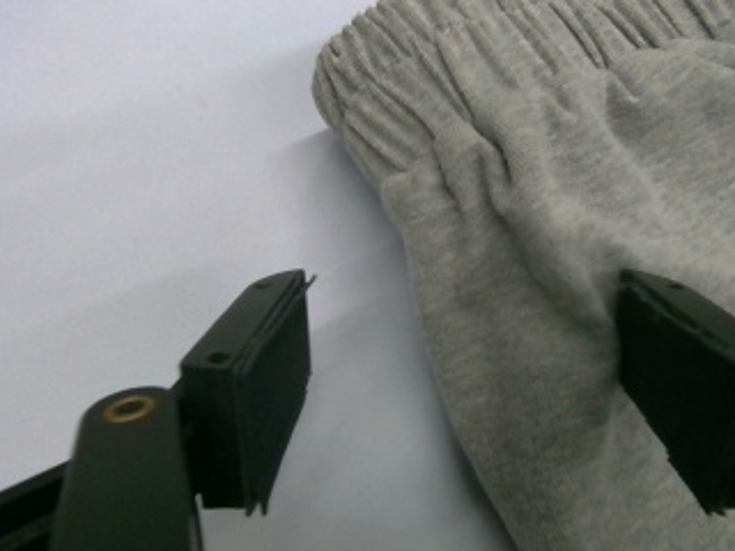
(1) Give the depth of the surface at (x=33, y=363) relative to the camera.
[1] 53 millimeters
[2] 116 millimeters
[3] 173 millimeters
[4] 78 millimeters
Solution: [2] 116 millimeters
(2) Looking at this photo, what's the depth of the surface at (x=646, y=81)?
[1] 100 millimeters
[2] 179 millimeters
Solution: [1] 100 millimeters
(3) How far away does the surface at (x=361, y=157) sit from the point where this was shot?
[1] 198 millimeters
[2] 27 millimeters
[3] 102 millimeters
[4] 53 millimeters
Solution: [3] 102 millimeters
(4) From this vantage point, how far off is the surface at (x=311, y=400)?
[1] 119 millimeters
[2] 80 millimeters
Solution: [1] 119 millimeters
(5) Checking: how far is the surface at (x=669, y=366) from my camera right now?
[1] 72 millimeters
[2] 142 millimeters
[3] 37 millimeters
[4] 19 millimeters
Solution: [1] 72 millimeters
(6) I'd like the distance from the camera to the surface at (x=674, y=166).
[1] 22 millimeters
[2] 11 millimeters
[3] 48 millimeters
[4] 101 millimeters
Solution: [4] 101 millimeters
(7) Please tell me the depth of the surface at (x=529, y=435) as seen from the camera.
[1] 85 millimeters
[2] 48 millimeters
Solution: [1] 85 millimeters
